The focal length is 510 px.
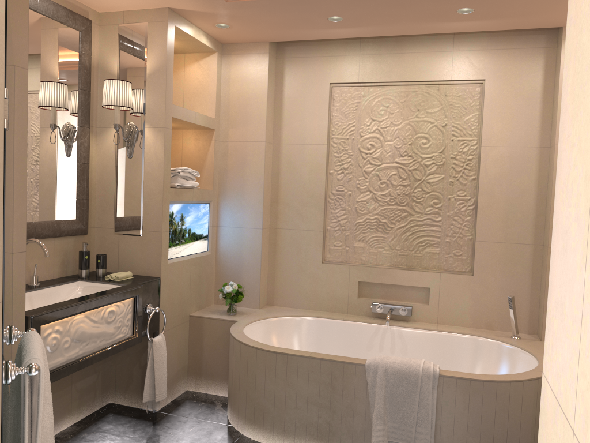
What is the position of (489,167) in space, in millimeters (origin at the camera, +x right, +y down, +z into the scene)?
(1307, -362, 3435)

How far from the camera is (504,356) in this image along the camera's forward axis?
3186mm

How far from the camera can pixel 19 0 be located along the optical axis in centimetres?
172

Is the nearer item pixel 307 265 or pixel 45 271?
pixel 45 271

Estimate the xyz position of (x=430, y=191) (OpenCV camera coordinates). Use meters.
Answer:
(0.95, -0.21, 3.58)

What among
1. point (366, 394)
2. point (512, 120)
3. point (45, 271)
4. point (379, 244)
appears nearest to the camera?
point (366, 394)

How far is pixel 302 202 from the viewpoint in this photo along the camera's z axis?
3.84 metres

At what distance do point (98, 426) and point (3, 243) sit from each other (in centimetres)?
236

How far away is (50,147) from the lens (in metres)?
2.88

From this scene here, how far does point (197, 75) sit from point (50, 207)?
59.0 inches

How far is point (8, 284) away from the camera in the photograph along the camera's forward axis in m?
1.23

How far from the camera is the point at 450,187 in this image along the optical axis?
3540 mm

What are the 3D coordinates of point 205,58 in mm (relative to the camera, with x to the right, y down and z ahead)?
(-658, -1203, 3775)

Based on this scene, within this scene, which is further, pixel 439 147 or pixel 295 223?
pixel 295 223

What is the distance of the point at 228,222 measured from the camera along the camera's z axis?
3.86m

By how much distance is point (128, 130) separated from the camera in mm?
3172

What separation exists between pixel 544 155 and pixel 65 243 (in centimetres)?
307

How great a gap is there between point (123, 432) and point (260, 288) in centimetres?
134

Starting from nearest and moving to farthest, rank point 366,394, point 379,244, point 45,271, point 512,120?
1. point 366,394
2. point 45,271
3. point 512,120
4. point 379,244

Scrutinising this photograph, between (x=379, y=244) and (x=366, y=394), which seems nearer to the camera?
(x=366, y=394)

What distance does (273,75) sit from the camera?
12.5 feet

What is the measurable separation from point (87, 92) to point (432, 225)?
2.42 meters

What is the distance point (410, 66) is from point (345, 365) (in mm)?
2103
